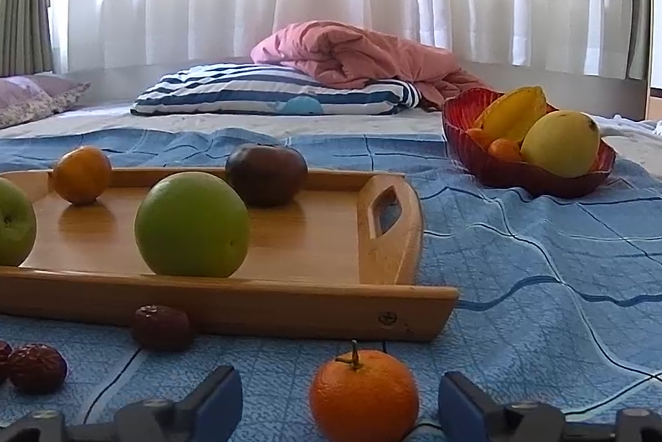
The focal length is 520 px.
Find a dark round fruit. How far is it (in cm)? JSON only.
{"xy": [160, 329], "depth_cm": 21.1}
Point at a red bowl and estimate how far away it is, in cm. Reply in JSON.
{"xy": [459, 114], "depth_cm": 61.4}
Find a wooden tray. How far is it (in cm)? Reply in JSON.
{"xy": [310, 288], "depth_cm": 22.5}
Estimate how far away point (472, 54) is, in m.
1.647
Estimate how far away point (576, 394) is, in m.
0.176
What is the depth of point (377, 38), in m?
1.291
